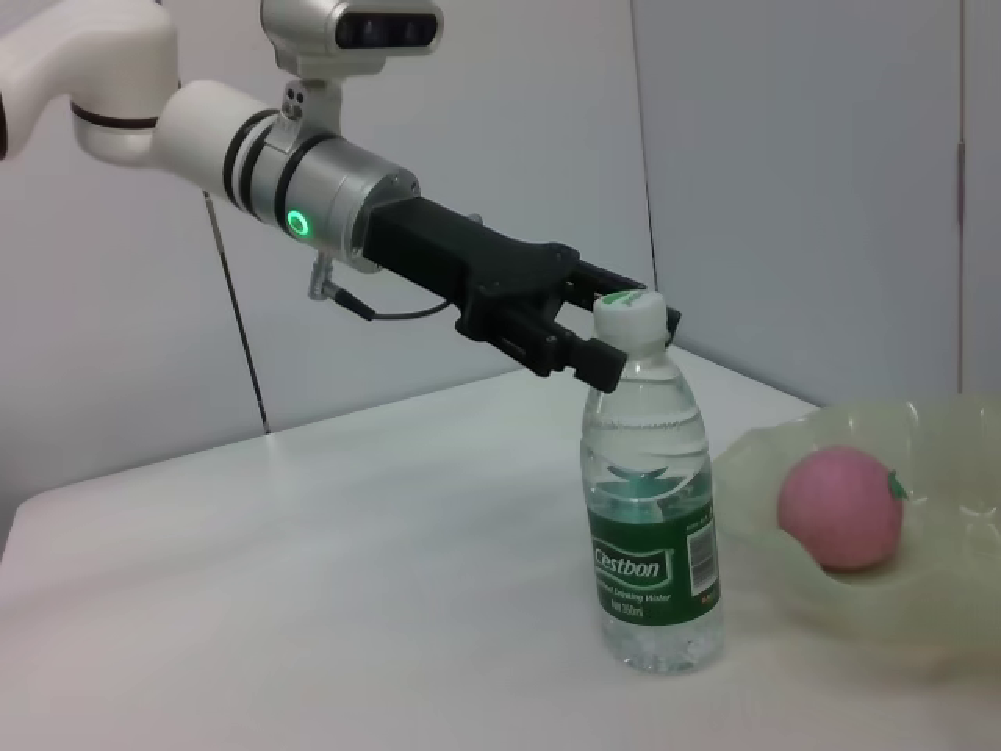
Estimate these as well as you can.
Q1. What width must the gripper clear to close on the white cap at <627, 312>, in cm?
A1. approximately 3.1 cm

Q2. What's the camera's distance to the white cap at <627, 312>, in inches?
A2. approximately 16.0 in

